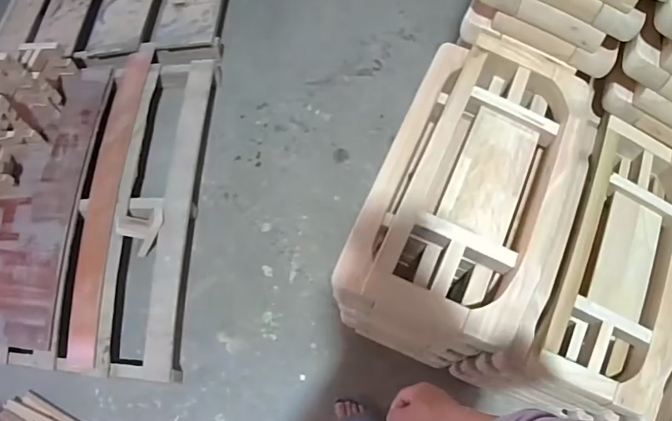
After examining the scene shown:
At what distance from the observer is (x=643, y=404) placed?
694mm

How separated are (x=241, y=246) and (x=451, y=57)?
77.0 centimetres

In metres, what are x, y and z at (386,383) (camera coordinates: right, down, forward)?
(0.131, 0.453, 1.286)

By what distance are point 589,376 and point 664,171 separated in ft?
1.590

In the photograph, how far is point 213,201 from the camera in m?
1.465

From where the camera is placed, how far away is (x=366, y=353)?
1.318 meters

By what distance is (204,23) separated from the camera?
1519mm

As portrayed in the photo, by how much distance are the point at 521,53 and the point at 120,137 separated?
1.099 metres

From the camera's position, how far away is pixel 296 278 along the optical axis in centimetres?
138.7

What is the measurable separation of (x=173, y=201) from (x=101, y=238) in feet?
0.749

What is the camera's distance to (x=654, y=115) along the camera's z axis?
82.8 centimetres

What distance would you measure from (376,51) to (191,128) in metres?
0.647

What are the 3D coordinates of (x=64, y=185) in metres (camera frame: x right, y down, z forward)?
(-0.789, -0.098, 1.342)

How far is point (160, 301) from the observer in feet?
4.090

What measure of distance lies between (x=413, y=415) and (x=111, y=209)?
3.574 ft

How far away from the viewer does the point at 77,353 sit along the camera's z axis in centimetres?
119.8

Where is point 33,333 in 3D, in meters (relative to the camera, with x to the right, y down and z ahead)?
(-0.834, 0.301, 1.194)

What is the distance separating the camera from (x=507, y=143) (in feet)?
2.687
